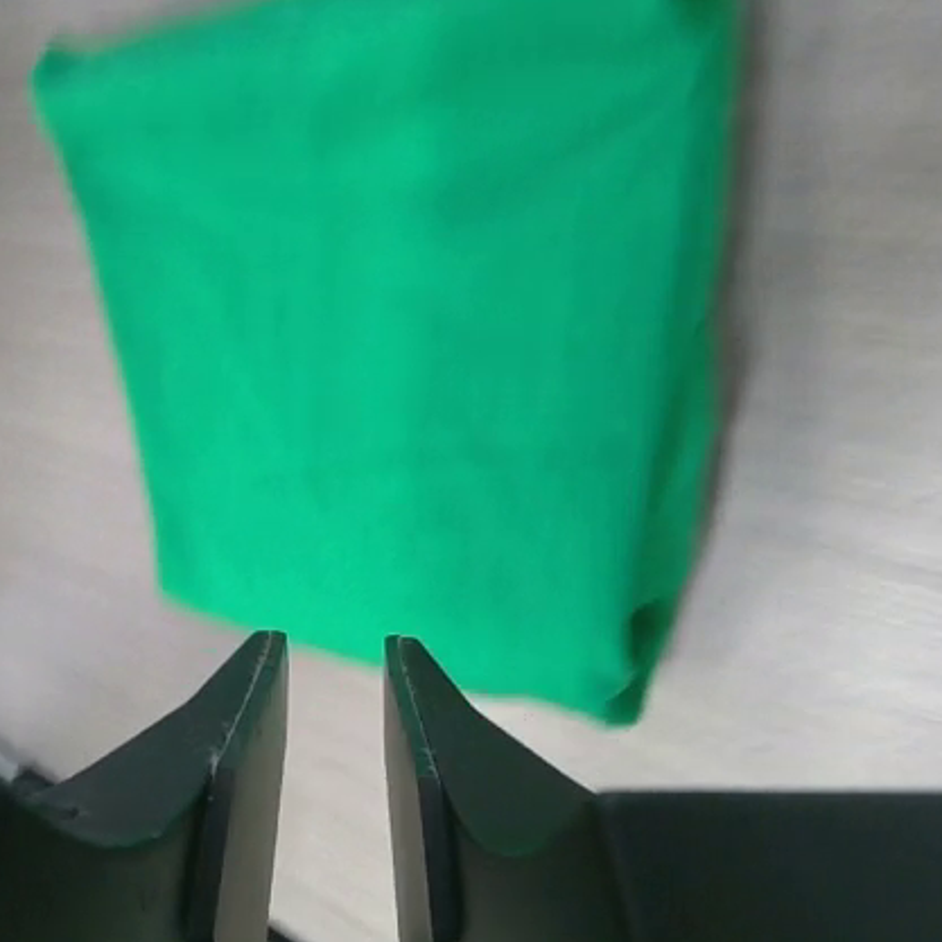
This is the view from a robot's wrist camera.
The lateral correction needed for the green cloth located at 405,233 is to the right.
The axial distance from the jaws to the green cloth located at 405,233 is 14.8 cm.
